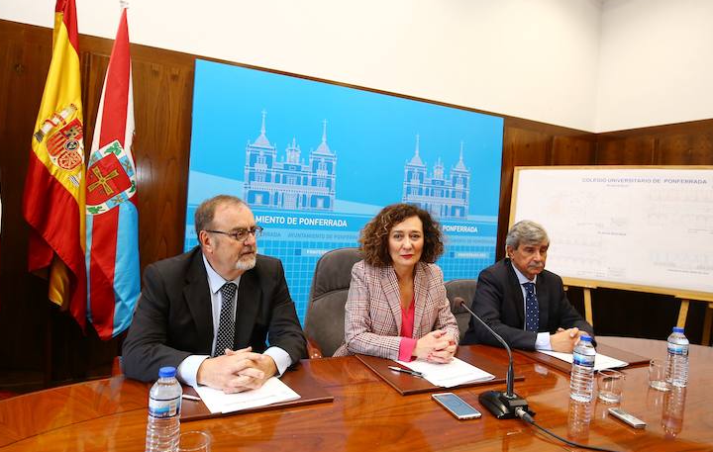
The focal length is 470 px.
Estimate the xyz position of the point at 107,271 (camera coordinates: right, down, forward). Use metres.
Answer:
(-1.30, 0.24, 2.49)

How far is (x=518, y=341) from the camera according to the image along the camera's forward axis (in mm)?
1961

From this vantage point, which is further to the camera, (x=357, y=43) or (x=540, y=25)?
(x=540, y=25)

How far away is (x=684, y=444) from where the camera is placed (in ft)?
3.91

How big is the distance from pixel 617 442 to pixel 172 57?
3.07m

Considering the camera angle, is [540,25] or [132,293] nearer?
[132,293]

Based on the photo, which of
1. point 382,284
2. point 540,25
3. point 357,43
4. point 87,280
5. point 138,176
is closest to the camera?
point 382,284

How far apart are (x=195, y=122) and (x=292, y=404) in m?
2.29

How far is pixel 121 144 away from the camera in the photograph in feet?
8.43

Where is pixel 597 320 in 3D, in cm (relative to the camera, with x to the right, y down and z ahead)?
(232, 91, 447)

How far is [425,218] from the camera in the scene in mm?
2241

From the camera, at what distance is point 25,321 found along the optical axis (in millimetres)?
2758

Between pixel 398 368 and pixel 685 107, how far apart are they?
406 cm

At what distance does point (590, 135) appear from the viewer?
15.7 ft

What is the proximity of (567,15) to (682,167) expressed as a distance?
81.4 inches

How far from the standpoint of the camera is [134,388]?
1.35 m

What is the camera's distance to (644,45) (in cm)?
442

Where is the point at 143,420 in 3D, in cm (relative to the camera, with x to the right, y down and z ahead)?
(-51, 47, 115)

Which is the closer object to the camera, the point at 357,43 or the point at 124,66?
the point at 124,66

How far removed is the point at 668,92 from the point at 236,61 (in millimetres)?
3855

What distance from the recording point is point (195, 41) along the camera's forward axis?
3.10 m

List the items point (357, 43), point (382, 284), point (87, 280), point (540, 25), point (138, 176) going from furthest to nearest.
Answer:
1. point (540, 25)
2. point (357, 43)
3. point (138, 176)
4. point (87, 280)
5. point (382, 284)

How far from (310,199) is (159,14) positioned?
5.12 feet
